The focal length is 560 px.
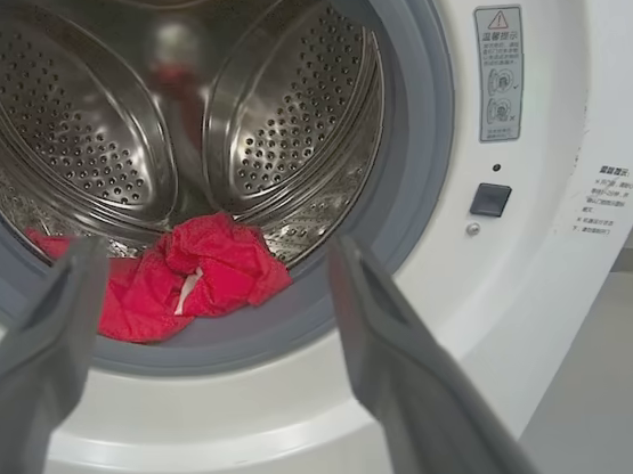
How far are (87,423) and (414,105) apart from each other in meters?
0.319

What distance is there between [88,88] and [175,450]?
1.396ft

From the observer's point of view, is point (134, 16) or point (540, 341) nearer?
point (540, 341)

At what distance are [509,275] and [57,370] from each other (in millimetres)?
362

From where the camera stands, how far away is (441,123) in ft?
1.118

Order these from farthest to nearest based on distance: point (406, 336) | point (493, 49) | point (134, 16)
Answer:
point (134, 16), point (493, 49), point (406, 336)

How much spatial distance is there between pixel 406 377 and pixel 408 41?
0.267 meters

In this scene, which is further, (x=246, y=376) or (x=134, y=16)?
(x=134, y=16)

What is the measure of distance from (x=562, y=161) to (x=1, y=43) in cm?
57.9

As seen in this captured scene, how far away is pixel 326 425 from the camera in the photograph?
43.4cm

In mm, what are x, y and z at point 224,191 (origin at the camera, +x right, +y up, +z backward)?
(-117, 56, -702)

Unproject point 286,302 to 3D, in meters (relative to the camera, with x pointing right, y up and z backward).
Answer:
(-0.022, -0.048, -0.411)

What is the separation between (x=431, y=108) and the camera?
333 mm

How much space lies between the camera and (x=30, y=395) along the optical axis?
7.0 cm

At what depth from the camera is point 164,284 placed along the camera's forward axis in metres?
0.433

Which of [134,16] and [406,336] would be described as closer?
[406,336]

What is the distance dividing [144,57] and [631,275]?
1.274m

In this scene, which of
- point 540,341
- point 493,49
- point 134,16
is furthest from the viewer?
point 134,16

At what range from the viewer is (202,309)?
422 mm

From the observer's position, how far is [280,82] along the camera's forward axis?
2.110ft

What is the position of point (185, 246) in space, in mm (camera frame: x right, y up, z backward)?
(-104, -9, -436)

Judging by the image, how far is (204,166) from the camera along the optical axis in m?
0.692

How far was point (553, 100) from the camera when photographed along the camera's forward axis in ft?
1.135
